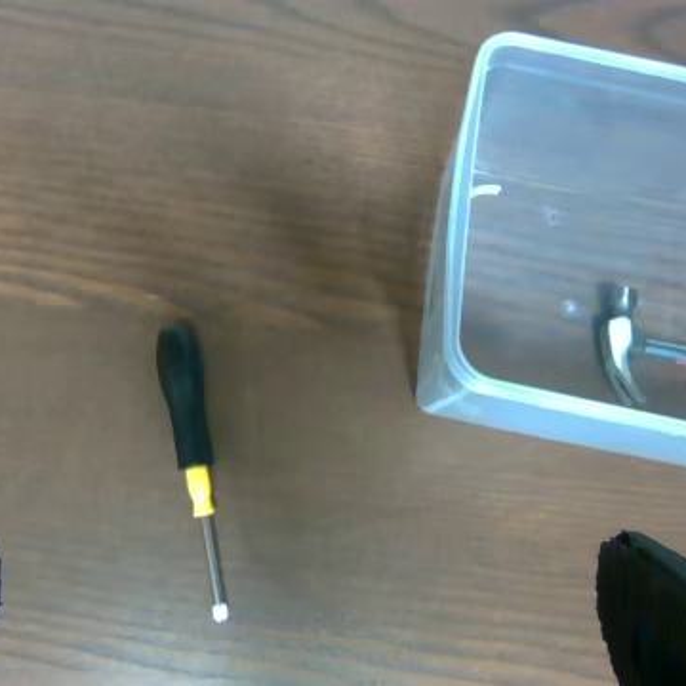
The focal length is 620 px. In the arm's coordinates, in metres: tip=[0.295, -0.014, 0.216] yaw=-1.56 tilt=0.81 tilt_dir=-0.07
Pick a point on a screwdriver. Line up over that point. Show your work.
Screwdriver: pixel (178, 359)
Going straight down, the gripper lands at: (256, 568)
Gap right in the picture ≈ -0.045 m
Gap up in the picture ≈ 0.102 m
Picture right, in the arm's axes = (cos(yaw), sin(yaw)) = (cos(-1.56), sin(-1.56)) = (0.011, -1.000)
Picture up, in the arm's axes = (-sin(yaw), cos(yaw)) = (1.000, 0.011)
Move = gap right * picture right + gap up * picture up = -0.045 * (0.011, -1.000) + 0.102 * (1.000, 0.011) = (0.102, 0.046) m
Goal = tip + move = (0.295, -0.014) + (0.102, 0.046) = (0.397, 0.032) m
Length of the move = sqrt(0.102^2 + 0.046^2) = 0.112 m
Lined up before moving (within 0.02 m)? 0.112 >= 0.02, so no
